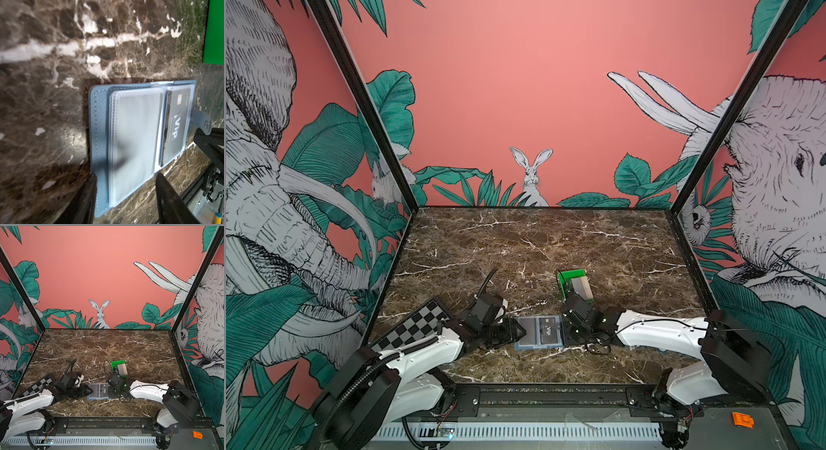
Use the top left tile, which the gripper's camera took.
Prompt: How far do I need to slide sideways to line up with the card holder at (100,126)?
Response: 0.6 inches to the left

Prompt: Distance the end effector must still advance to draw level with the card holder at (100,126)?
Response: 0.4 inches

